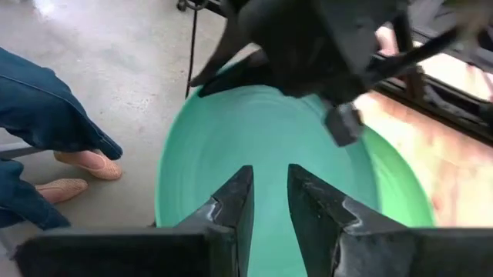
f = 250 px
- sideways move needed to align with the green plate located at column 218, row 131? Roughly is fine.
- Measured left/right from the fingertips, the green plate located at column 218, row 131 sits 0.03m left.
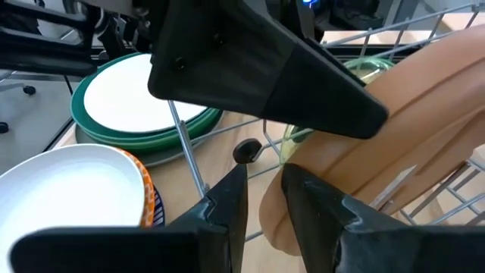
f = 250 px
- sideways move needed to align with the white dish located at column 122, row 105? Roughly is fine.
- Measured left/right from the fingertips, the white dish located at column 122, row 105 sits 0.20m left.
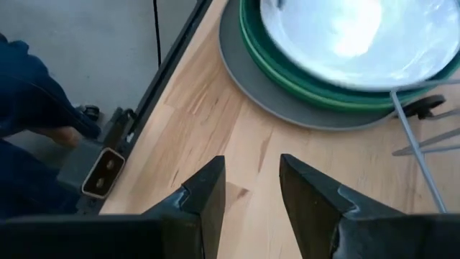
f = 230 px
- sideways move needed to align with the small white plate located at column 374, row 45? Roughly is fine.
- Measured left/right from the fingertips, the small white plate located at column 374, row 45 sits 0.16m right.
